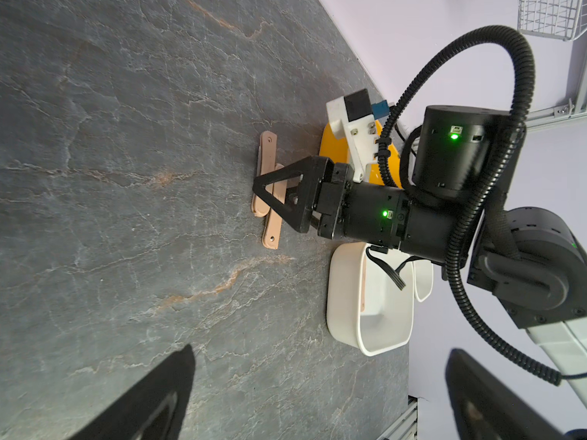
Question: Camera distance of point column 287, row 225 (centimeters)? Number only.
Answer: 34.7

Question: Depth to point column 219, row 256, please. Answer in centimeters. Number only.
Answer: 27.1

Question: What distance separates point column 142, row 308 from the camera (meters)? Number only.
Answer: 0.218

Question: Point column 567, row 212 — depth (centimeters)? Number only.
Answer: 58.4

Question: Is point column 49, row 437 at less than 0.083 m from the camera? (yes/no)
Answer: No.

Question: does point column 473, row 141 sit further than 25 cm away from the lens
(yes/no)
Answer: No.

